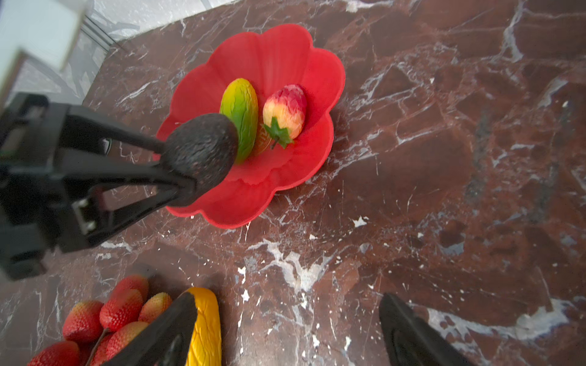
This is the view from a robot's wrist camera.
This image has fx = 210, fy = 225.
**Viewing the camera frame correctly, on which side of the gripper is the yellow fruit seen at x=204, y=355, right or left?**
left

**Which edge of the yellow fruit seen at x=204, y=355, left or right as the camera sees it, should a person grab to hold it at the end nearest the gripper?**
right

